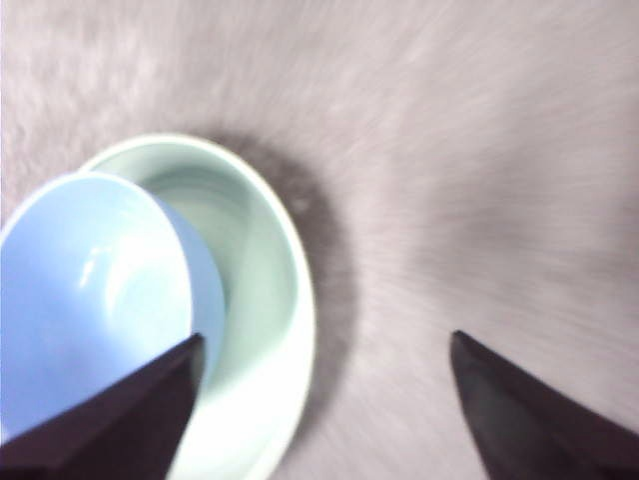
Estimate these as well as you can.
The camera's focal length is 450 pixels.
Input: Along the gripper's forward direction, how far do the fingertips have left to the bowl @ 90,290 (millimeters)? Just the number.
Output: 121
Input: Is it a move to the right to line the TCP up with the bowl @ 90,290? Yes or no?
Output: No
